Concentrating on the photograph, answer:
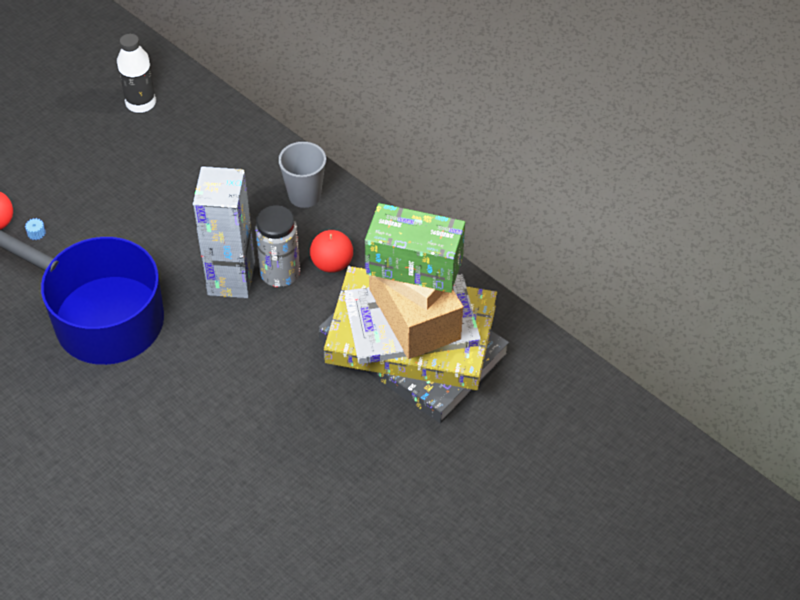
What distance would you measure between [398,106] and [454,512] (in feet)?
5.138

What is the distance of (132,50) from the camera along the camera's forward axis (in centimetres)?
241.3

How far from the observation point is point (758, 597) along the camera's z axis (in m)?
1.979

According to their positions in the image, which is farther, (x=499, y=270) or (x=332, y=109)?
(x=332, y=109)

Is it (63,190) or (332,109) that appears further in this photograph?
(332,109)

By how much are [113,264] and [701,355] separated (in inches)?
51.12

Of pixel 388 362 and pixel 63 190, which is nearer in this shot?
pixel 388 362

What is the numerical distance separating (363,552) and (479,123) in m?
1.590

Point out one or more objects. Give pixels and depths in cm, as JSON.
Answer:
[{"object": "box", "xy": [414, 247], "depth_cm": 198.9}, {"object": "gear", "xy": [35, 229], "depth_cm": 232.9}]

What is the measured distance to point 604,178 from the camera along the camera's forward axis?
330.0 centimetres

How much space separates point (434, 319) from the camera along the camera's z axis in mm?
2058

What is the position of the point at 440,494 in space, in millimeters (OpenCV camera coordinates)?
(57, 272, 2070)

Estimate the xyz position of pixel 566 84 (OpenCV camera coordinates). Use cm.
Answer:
(39.0, -50.5, 347.6)

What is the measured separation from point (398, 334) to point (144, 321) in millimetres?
375

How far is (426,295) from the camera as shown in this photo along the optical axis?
2037 mm

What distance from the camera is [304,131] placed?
338.1cm

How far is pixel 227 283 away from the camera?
2.249 metres

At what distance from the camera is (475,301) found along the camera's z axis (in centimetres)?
219.1
